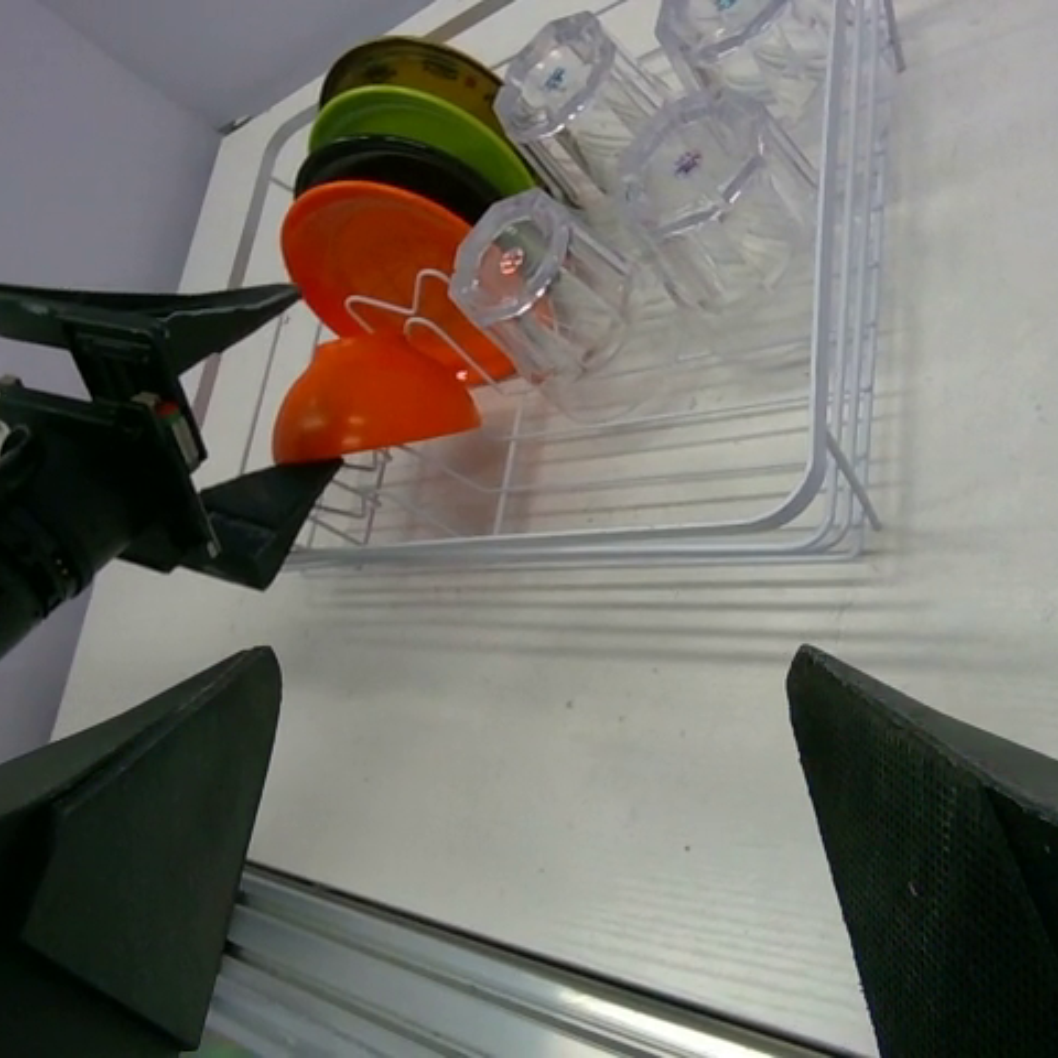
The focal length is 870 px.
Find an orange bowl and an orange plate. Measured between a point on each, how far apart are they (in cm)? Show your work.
Orange bowl: at (369, 395), depth ~ 42.8 cm
Orange plate: at (358, 236), depth ~ 46.1 cm
Difference across the image ~ 9.2 cm
Depth difference = 46.1 - 42.8 = 3.3 cm
Total distance = sqrt(difference across the image**2 + depth difference**2) = sqrt(9.2**2 + 3.3**2) = 9.8 cm
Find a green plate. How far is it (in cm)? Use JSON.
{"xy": [382, 109], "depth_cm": 44.5}
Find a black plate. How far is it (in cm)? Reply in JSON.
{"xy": [413, 166], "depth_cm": 43.2}
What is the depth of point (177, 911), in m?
0.11
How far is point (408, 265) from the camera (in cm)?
46.6
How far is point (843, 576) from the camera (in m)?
0.36
